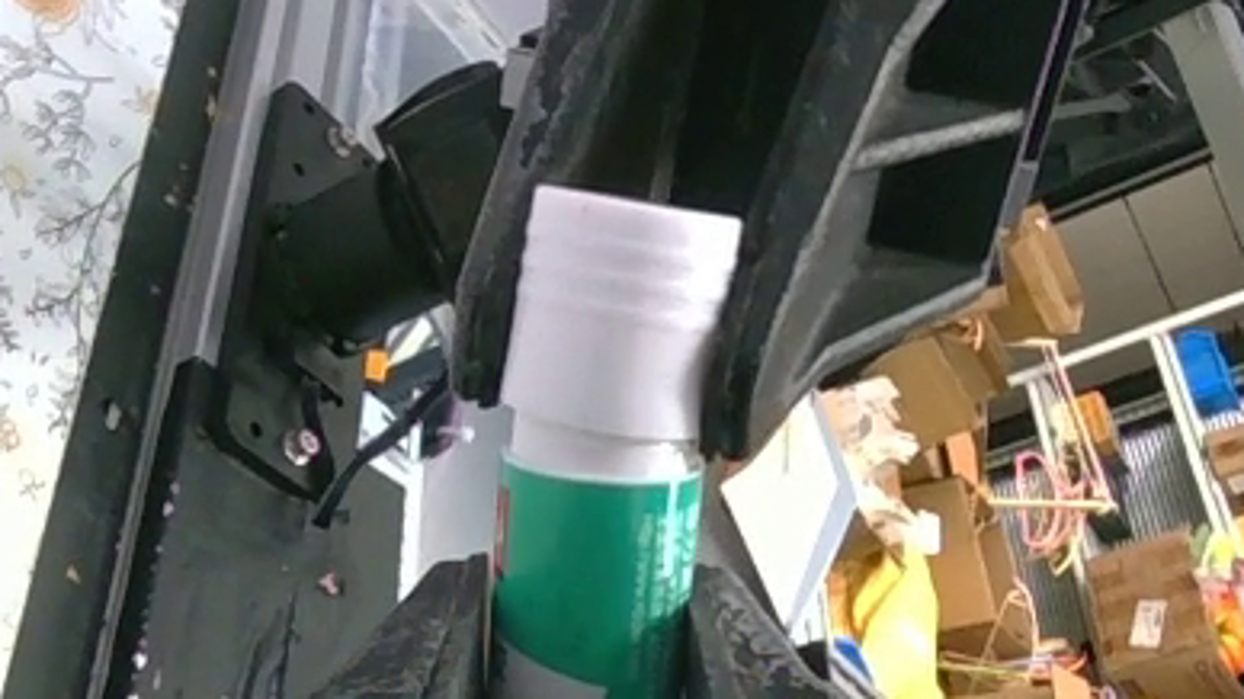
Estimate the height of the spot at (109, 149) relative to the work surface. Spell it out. Zero centimetres.
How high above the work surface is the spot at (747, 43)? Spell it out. Twenty-nine centimetres.
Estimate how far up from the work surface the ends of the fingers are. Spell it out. Twenty-six centimetres.
